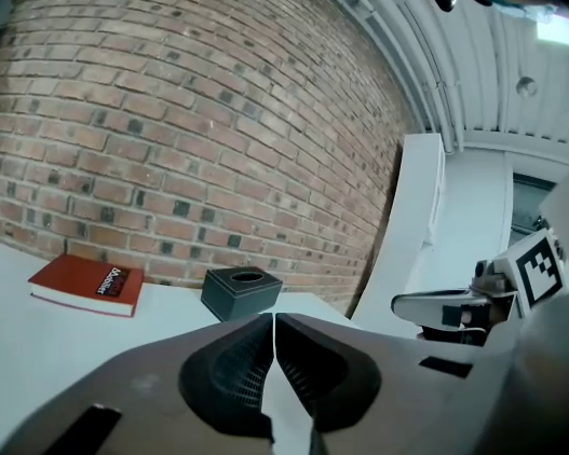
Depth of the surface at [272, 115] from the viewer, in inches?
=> 18.7 in
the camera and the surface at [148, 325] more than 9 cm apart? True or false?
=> true
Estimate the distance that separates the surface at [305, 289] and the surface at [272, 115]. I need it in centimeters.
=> 72.0 cm
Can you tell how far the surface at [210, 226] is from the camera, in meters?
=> 0.440 m
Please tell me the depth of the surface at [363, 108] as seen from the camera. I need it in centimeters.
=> 74.0 cm
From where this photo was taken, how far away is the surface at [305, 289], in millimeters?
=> 736 mm
